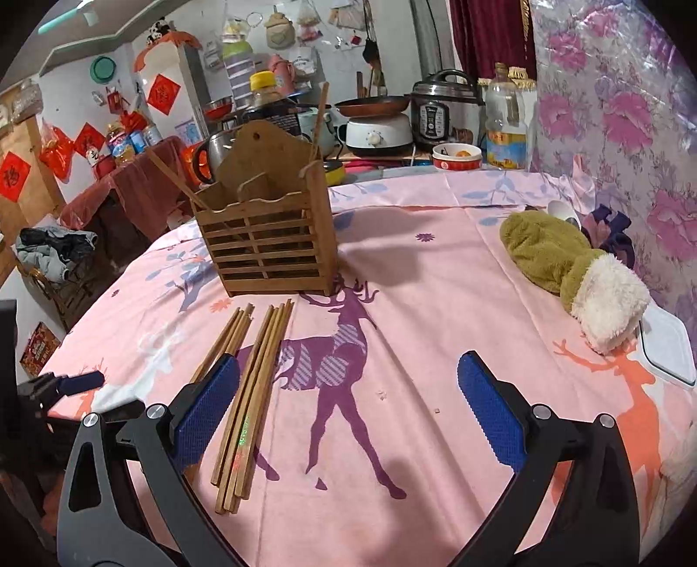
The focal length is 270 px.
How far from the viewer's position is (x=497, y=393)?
0.243ft

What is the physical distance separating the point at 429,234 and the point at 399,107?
0.583m

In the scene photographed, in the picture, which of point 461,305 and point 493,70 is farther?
point 493,70

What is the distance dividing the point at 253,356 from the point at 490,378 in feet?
0.687

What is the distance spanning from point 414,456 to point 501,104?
0.711 m

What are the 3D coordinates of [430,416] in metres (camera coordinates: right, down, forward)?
(0.056, 0.096, 0.163)

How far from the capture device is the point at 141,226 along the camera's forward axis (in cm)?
135.8

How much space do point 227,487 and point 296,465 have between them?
0.190 ft

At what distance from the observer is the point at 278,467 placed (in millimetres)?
148

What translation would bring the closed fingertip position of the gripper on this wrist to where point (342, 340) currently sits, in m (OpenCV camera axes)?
(-0.007, 0.018, 0.107)

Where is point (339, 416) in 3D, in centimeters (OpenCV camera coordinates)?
(-0.7, 10.0, 17.7)

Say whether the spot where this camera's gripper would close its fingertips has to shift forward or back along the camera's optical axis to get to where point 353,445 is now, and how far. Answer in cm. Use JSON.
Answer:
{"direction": "forward", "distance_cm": 2.8}

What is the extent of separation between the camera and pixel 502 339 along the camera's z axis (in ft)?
0.660

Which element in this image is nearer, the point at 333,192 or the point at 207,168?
the point at 333,192

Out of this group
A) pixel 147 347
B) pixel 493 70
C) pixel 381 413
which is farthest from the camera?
pixel 493 70

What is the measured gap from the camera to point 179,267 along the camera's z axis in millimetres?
420

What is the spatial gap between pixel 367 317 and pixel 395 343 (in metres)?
0.041

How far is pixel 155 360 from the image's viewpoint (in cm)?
24.1

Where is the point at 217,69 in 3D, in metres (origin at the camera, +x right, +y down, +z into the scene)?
(-1.224, -1.951, 1.692)

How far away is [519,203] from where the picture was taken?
1.286 feet

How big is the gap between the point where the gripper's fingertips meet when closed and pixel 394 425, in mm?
79

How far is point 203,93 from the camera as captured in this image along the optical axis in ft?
5.844

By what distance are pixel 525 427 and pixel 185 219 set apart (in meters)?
2.355

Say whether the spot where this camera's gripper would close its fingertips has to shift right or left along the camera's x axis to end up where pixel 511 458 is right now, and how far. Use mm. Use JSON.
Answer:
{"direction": "right", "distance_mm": 47}

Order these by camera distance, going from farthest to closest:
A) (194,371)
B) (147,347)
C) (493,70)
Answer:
(493,70), (147,347), (194,371)

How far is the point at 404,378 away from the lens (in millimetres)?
193
